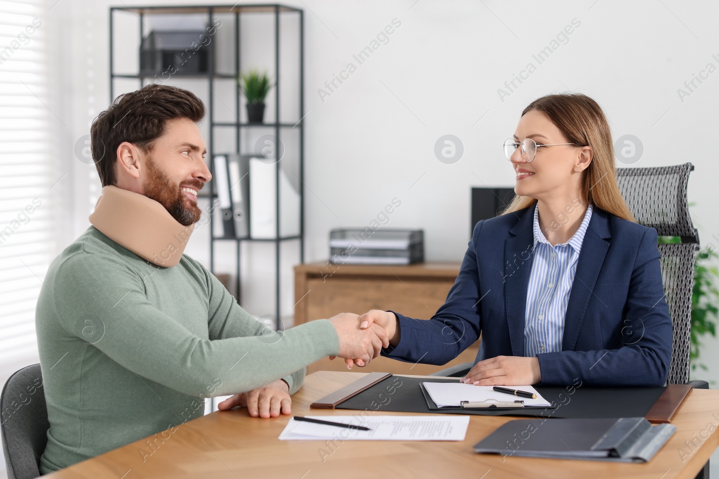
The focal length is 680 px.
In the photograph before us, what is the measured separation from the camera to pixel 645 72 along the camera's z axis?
3.09 m

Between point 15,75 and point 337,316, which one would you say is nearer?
point 337,316

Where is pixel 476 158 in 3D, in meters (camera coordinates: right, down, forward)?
(0.58, -0.40, 3.35)

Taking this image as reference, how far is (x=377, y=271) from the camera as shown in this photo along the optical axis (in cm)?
313

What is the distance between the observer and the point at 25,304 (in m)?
3.47

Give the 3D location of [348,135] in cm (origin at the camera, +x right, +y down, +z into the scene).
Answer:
(-6, -55, 357)

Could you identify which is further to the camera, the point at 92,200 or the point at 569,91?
the point at 92,200

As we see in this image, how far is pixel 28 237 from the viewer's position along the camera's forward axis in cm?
355

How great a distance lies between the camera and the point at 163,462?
1060mm

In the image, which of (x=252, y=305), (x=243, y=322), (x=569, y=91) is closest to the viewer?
(x=243, y=322)

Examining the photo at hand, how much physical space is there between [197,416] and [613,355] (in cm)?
94

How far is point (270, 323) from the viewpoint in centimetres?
367

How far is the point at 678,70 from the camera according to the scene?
9.94 ft

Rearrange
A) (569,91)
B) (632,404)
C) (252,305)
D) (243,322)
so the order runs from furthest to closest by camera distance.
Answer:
1. (252,305)
2. (569,91)
3. (243,322)
4. (632,404)

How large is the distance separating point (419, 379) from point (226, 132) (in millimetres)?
2530

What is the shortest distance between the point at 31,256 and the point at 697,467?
3.39 m

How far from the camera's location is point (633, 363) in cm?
152

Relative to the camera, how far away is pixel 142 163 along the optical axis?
4.95 feet

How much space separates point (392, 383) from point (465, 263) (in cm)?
56

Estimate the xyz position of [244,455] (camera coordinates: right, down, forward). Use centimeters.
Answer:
(-18, 35, 109)

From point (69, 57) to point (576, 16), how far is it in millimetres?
2732

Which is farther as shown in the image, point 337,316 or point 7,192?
point 7,192

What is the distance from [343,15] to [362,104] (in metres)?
0.47
